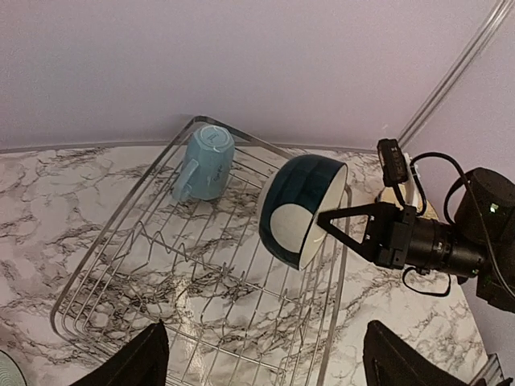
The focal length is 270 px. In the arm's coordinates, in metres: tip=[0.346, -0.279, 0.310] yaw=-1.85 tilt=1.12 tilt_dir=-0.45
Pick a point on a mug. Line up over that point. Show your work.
Mug: at (210, 150)
Where the gripper would land: (195, 365)
Gap right in the image ≈ -0.021 m, after correcting for the viewing angle (in raw pixels, the point is right of the landing spot)
Gap up in the image ≈ 0.273 m
Image right, in the arm's axes = (cos(yaw), sin(yaw)) = (cos(-1.85), sin(-1.85)) = (-0.276, -0.961)
Image up, in the arm's axes = (-sin(yaw), cos(yaw)) = (0.961, -0.276)
Move = gap right * image right + gap up * image up = -0.021 * (-0.276, -0.961) + 0.273 * (0.961, -0.276) = (0.268, -0.055) m
Goal = tip + move = (0.346, -0.279) + (0.268, -0.055) = (0.614, -0.334) m
Length of the move = sqrt(0.268^2 + (-0.055)^2) = 0.274 m
Lined up already (within 0.02 m)? 0.274 >= 0.02, so no
